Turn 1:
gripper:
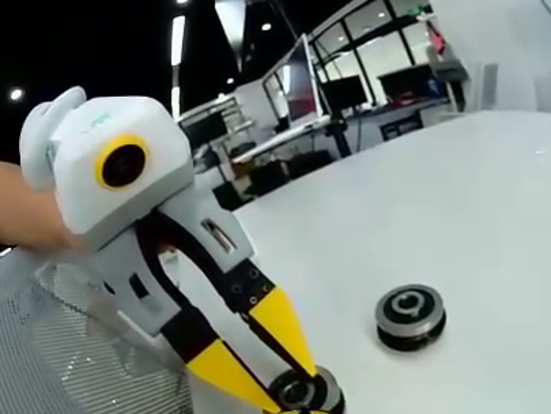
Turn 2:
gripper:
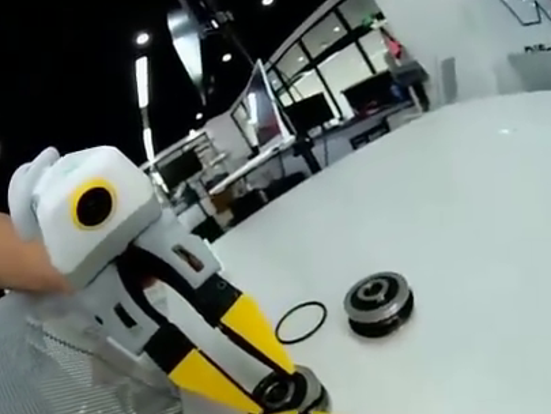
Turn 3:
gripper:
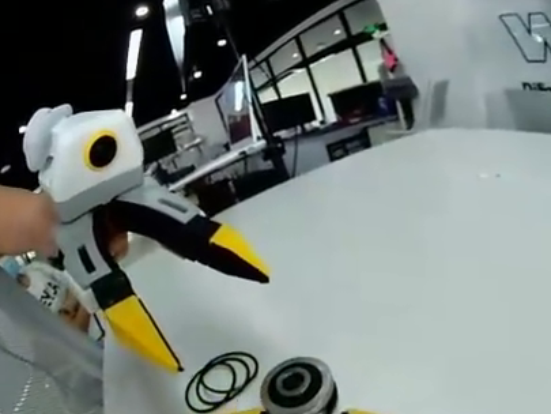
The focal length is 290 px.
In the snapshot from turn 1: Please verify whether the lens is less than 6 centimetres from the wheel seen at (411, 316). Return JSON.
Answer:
{"value": false}
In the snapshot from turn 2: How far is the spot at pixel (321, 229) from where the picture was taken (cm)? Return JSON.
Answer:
{"value_cm": 34.8}
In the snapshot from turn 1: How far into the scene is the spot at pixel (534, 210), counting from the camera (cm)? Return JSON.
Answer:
{"value_cm": 19.2}
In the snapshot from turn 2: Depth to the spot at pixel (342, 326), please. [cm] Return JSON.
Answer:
{"value_cm": 17.0}
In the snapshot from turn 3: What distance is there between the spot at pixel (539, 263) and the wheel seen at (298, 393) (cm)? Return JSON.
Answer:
{"value_cm": 21.3}
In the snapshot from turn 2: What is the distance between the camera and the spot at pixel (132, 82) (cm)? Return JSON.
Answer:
{"value_cm": 265.7}
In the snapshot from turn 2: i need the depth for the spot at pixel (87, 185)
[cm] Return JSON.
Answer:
{"value_cm": 11.2}
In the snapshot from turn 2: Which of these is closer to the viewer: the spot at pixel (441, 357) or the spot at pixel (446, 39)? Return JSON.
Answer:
{"value": "spot at pixel (441, 357)"}
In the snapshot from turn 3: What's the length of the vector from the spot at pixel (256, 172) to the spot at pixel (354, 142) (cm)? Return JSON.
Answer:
{"value_cm": 76.5}
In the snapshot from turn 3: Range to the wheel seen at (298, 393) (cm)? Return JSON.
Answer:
{"value_cm": 12.2}
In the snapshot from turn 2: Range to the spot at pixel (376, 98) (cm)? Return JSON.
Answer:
{"value_cm": 255.2}
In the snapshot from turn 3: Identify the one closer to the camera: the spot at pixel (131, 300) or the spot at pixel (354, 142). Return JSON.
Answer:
{"value": "spot at pixel (131, 300)"}
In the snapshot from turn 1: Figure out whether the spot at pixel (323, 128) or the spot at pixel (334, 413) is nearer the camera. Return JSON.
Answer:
{"value": "spot at pixel (334, 413)"}
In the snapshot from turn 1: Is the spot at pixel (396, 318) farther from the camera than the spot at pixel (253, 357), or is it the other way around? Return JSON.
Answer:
{"value": "spot at pixel (253, 357)"}
